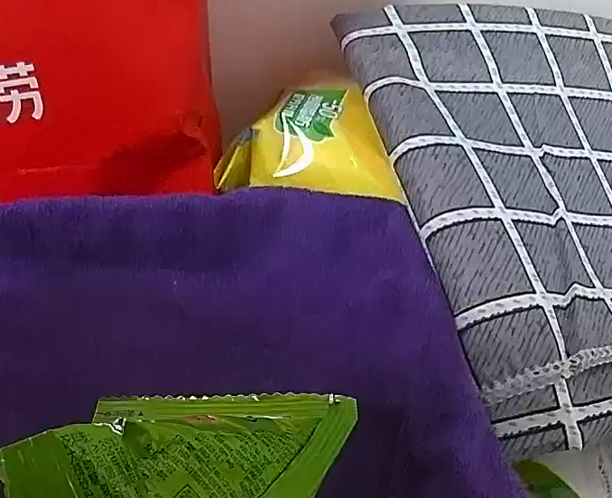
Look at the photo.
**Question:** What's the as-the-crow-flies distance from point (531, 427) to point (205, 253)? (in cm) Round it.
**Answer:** 15

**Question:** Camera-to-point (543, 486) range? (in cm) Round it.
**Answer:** 18

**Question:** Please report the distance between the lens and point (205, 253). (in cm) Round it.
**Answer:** 24

